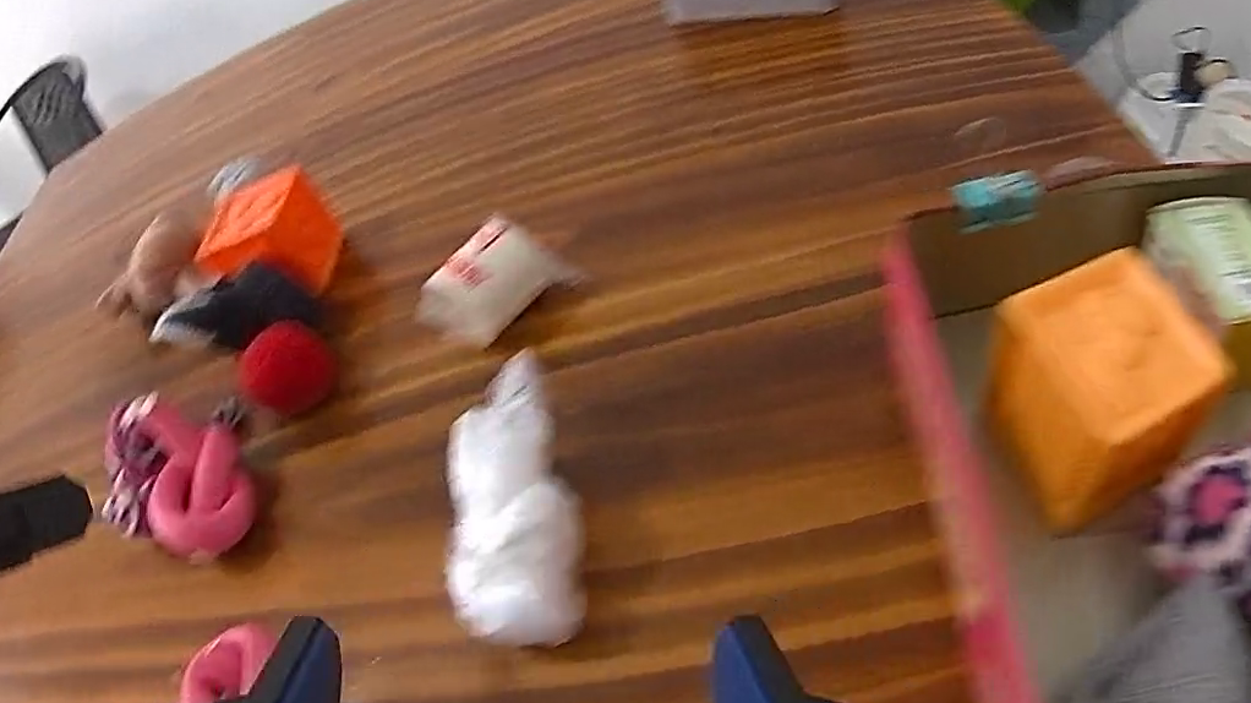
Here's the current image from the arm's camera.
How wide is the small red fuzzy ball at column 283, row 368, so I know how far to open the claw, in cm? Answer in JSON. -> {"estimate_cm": 4.2}
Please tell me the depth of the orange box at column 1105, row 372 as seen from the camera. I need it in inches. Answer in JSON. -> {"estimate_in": 6.0}
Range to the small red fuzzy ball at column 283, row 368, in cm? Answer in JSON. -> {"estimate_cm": 31.3}
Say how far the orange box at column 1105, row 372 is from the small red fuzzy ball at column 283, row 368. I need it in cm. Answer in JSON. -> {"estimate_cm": 30.2}
